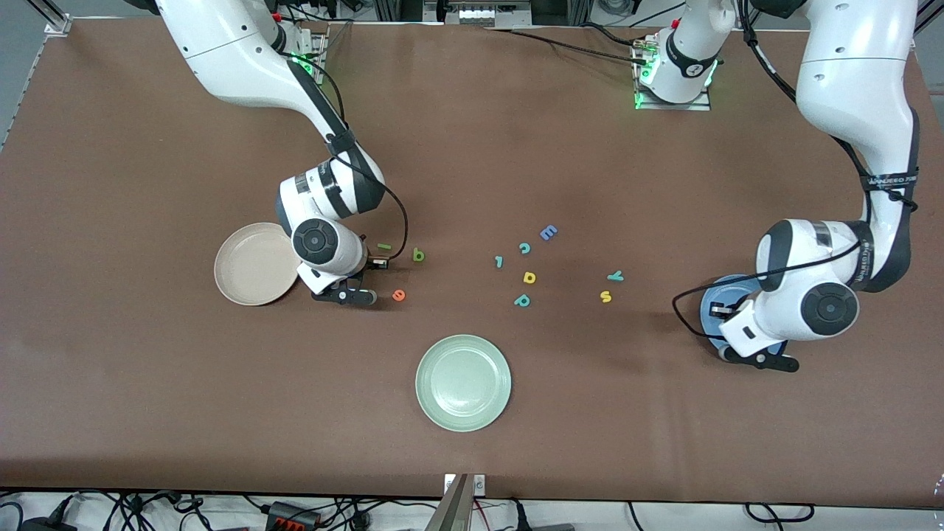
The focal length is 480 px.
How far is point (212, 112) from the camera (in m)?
1.253
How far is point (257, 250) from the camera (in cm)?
112.2
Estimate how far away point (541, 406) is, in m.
1.016
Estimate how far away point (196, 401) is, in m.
1.016
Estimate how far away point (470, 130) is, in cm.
122.8
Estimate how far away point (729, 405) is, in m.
1.016
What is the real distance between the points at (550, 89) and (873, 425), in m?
1.051
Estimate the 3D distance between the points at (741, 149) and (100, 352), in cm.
157.3
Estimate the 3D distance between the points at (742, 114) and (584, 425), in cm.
89.5
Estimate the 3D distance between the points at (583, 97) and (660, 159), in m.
0.258
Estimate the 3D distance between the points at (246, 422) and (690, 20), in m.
1.285
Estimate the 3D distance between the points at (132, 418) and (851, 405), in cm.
151.1
